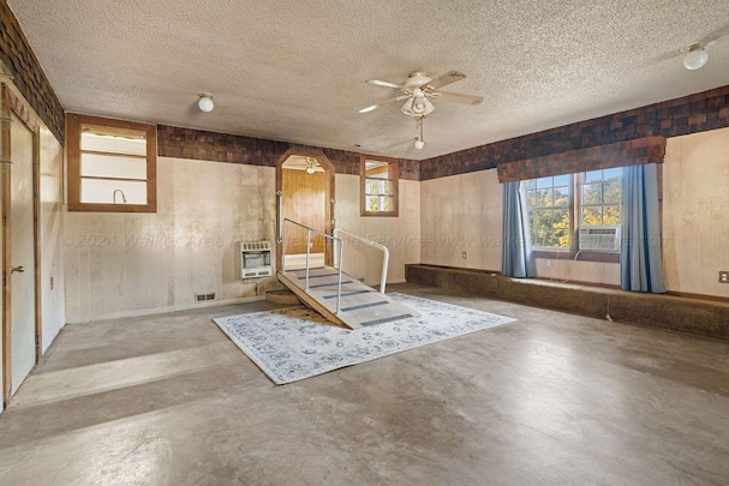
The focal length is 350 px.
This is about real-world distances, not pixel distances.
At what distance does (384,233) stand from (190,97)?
4601 millimetres

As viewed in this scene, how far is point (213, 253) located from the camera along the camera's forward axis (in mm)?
5707

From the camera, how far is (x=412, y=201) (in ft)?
26.7

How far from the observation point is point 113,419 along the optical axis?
7.60ft

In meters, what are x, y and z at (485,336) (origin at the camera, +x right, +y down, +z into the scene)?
(1.39, 1.07, 3.98)

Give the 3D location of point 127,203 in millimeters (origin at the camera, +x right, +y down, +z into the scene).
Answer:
(-3776, -635, 5572)

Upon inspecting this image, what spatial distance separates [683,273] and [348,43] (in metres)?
4.84

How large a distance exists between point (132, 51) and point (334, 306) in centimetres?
349

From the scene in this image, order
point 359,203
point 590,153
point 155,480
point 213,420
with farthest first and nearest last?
point 359,203, point 590,153, point 213,420, point 155,480

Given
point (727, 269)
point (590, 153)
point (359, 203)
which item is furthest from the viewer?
point (359, 203)

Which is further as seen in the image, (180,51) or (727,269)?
(727,269)

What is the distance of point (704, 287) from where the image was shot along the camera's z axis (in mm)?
4191

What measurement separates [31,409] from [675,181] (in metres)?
6.85

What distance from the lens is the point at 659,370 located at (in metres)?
3.01

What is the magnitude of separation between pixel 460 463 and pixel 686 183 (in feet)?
15.4

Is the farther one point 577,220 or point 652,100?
point 577,220

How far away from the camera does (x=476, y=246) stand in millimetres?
6988

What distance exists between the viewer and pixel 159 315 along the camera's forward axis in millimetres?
5151

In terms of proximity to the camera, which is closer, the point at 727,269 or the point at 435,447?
the point at 435,447

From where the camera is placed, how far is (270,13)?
257 centimetres

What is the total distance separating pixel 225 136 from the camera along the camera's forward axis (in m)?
5.80

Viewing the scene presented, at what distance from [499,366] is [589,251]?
3.29 meters

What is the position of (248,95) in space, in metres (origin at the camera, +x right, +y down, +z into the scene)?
(-1.39, -1.77, 4.16)
